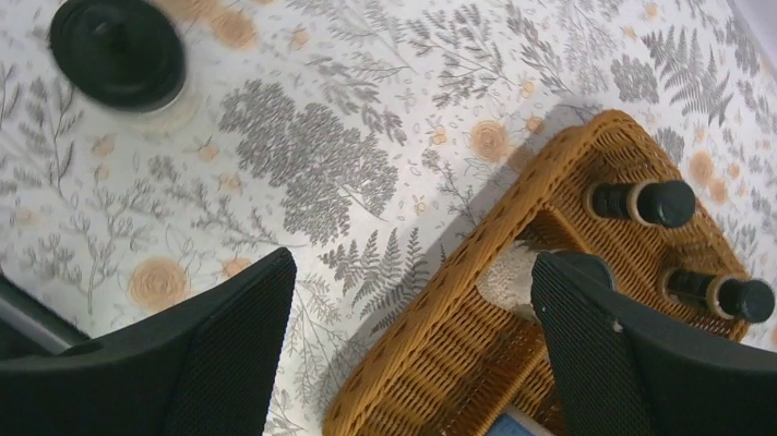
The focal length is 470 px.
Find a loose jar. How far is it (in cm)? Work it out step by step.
Position in the image: (117, 51)
Endpoints: (89, 100), (168, 20)
Apparent size = sqrt((168 - 89)**2 + (100 - 20)**2) = 112 px
Actual size ~ 5.8 cm
Distance from the camera = focal length * actual size / apparent size = 470 * 5.8 / 112 = 24.3 cm
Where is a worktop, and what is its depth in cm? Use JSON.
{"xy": [318, 154], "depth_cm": 38.8}
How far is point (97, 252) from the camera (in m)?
0.331
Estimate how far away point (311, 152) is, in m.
0.386
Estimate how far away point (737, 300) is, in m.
0.416
